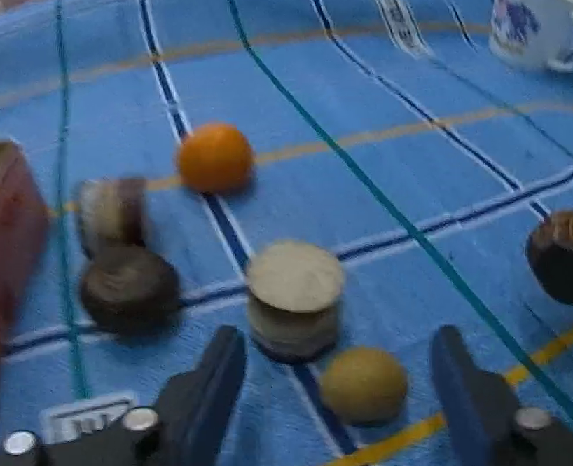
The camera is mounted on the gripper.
Input: I'd like the distance from the camera to the small tan round fruit at x=364, y=385. (in cm) Don't use digits.
Output: twelve centimetres
Input: The spot at pixel x=420, y=424 is how far from the camera (cm)? Don't use digits.
Output: thirteen centimetres
Input: Please compute the straight-line distance between the small tan round fruit at x=364, y=385 and the spot at pixel x=274, y=203. (in cm) Don't use digits.
Output: eleven centimetres
